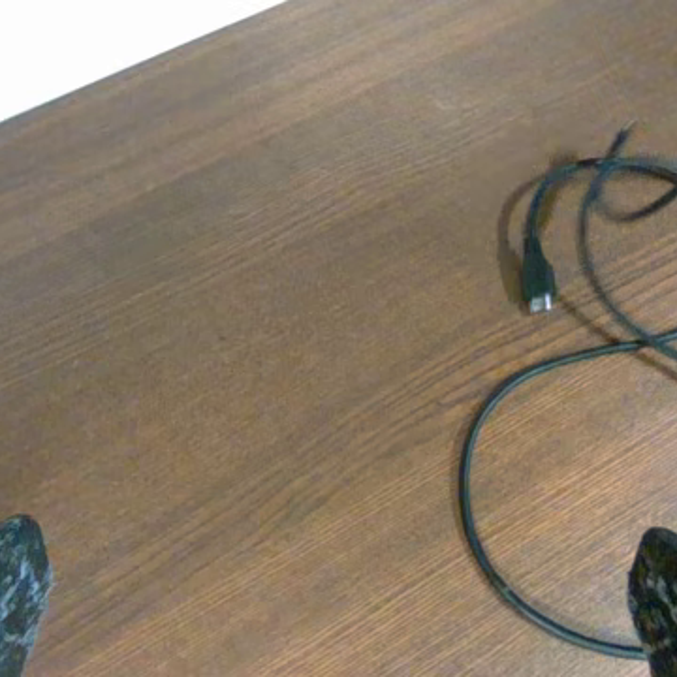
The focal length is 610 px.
**Q: lateral offset of the black plug @ 540,290 from the end effector's fingertips.**
Right: 12.2cm.

**Along the tool's pointing axis, how far past the tip is the black plug @ 540,290?**
29.9cm.

